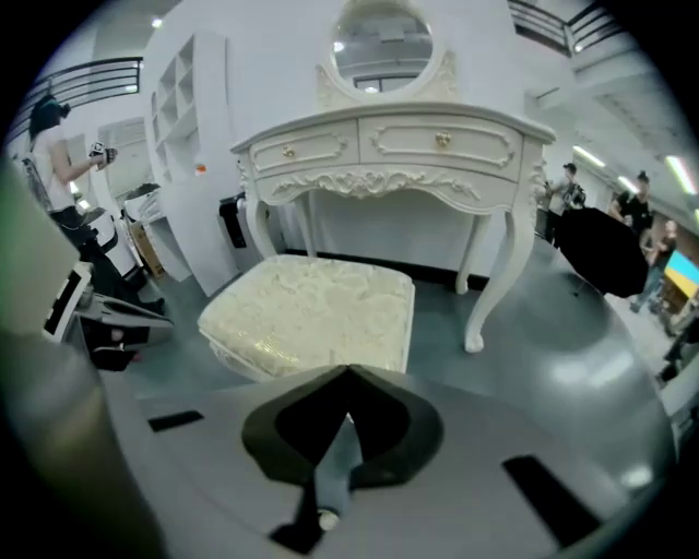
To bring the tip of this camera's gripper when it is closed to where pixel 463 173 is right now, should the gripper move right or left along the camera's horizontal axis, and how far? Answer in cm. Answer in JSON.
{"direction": "right", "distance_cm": 26.5}

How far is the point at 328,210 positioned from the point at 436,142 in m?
0.71

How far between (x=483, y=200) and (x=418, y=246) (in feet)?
1.84

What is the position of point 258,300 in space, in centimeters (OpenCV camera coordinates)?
(-16.0, 3.4, 26.0)

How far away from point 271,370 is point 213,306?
173mm

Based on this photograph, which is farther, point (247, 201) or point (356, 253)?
point (356, 253)

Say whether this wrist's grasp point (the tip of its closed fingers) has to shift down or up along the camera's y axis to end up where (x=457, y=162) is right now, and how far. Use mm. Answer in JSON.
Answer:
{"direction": "up", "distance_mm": 324}

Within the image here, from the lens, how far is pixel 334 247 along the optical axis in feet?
3.43

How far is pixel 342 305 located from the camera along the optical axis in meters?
0.25

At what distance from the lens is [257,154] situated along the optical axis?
405 mm

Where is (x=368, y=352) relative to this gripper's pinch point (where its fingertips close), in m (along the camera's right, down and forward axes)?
(0.028, 0.036, 0.089)

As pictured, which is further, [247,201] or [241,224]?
[241,224]

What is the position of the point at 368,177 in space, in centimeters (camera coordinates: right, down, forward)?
(4.5, -27.3, 39.1)

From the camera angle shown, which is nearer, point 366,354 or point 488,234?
point 366,354

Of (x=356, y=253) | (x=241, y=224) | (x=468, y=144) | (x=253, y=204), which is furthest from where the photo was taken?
(x=356, y=253)

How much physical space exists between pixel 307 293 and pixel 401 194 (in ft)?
2.37

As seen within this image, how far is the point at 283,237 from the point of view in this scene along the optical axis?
1.03 metres

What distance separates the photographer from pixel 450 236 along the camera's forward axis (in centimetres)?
77.8

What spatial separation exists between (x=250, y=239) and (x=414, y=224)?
0.83m

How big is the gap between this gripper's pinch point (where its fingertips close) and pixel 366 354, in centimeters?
9.7

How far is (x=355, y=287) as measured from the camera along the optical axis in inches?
10.94

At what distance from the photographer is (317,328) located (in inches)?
8.79

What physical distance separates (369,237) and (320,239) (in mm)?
325

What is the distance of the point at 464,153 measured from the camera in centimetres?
26.9

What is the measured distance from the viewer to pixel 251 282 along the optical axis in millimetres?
295

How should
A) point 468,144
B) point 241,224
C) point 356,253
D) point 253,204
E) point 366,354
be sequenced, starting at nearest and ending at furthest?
point 366,354 → point 468,144 → point 253,204 → point 241,224 → point 356,253

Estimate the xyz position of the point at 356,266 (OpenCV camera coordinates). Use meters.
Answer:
(0.010, -0.027, 0.317)
